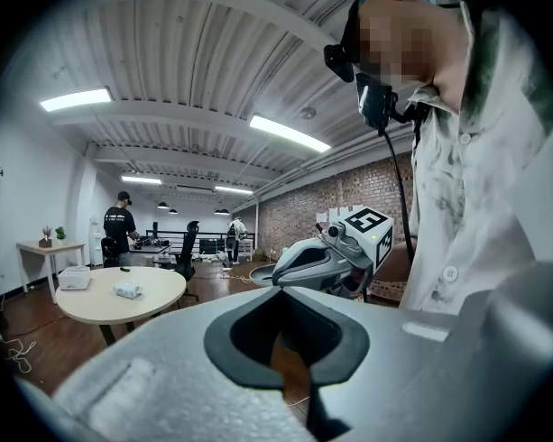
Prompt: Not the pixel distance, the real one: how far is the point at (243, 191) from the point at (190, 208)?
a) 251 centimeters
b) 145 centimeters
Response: a) 251 centimeters

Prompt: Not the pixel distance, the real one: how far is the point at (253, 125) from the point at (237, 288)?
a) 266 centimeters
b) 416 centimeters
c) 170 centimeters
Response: a) 266 centimeters

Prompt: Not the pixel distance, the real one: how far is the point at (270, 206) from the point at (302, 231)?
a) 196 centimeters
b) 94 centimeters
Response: a) 196 centimeters

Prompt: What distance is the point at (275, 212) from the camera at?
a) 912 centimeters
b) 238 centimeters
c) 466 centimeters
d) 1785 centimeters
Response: c) 466 centimeters

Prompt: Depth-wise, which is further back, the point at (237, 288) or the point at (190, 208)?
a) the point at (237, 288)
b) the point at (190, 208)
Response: b) the point at (190, 208)

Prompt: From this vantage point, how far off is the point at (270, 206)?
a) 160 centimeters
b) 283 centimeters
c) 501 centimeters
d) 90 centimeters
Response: c) 501 centimeters

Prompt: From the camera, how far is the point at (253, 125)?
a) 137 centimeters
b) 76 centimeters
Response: a) 137 centimeters

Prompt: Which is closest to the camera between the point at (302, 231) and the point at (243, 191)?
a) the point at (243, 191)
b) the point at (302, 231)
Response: b) the point at (302, 231)

